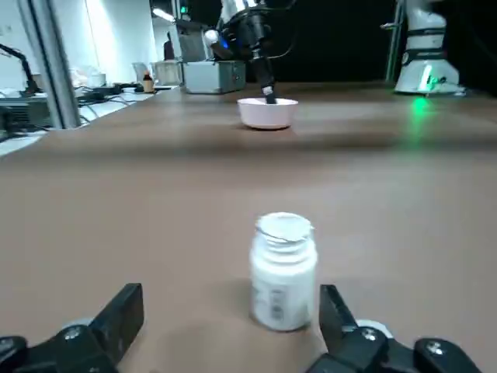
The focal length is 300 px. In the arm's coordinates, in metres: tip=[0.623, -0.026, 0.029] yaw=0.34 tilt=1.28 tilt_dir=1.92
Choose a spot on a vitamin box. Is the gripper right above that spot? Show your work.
Vitamin box: pixel (283, 272)
Where the gripper would land: (237, 323)
Error right in the image ≈ 0.026 m
Error up in the image ≈ -0.005 m (measured parallel to the ground, though from here the point appears above the landing spot)
Image right, in the arm's axes = (cos(yaw), sin(yaw)) = (cos(0.34), sin(0.34)) = (0.943, 0.333)
Image up, in the arm's axes = (-sin(yaw), cos(yaw)) = (-0.333, 0.943)
Move = error right × image right + error up × image up = 0.026 × (0.943, 0.333) + (-0.005) × (-0.333, 0.943) = (0.026, 0.004) m
Target = tip + move = (0.623, -0.026) + (0.026, 0.004) = (0.649, -0.022) m
Length of the move = √(0.026² + 0.004²) = 0.026 m
Lined up (within 0.02 m)? 0.026 ≥ 0.02, so no
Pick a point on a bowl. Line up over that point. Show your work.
Bowl: pixel (268, 113)
Where the gripper would land: (237, 323)
Error right in the image ≈ 0.037 m
Error up in the image ≈ 0.444 m
Image right, in the arm's axes = (cos(yaw), sin(yaw)) = (cos(0.34), sin(0.34)) = (0.943, 0.333)
Image up, in the arm's axes = (-sin(yaw), cos(yaw)) = (-0.333, 0.943)
Move = error right × image right + error up × image up = 0.037 × (0.943, 0.333) + 0.444 × (-0.333, 0.943) = (-0.113, 0.431) m
Target = tip + move = (0.623, -0.026) + (-0.113, 0.431) = (0.510, 0.405) m
Length of the move = √((-0.113)² + 0.431²) = 0.446 m
Lined up before the move (within 0.02 m)? 0.446 ≥ 0.02, so no
